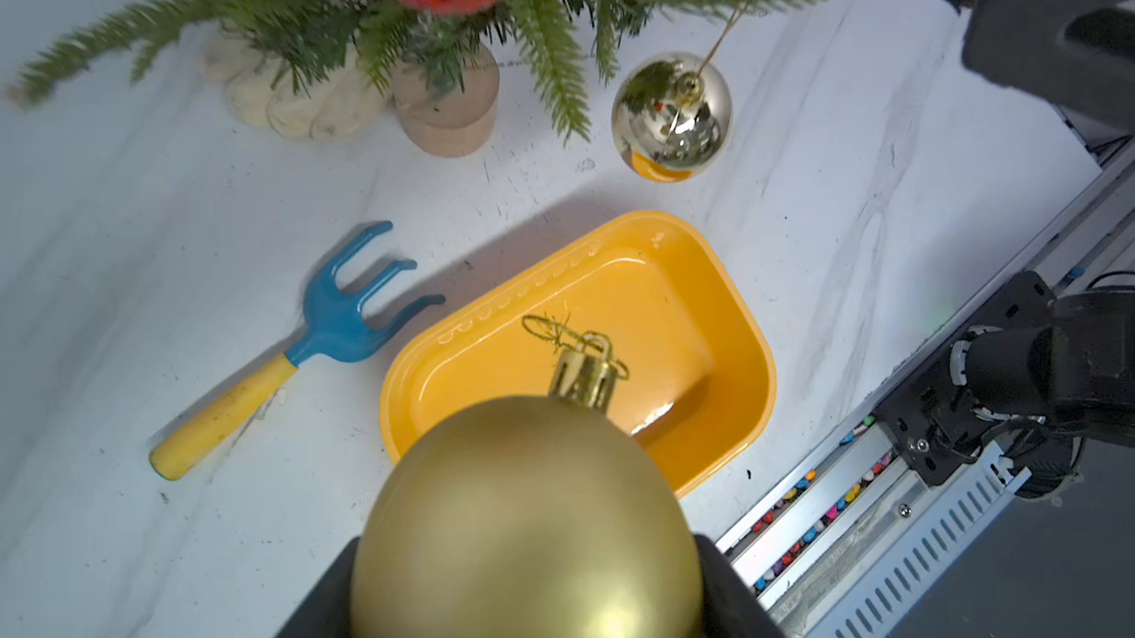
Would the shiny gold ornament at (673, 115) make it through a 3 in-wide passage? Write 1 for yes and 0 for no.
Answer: 1
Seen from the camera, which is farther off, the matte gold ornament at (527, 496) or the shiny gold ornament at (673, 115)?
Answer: shiny gold ornament
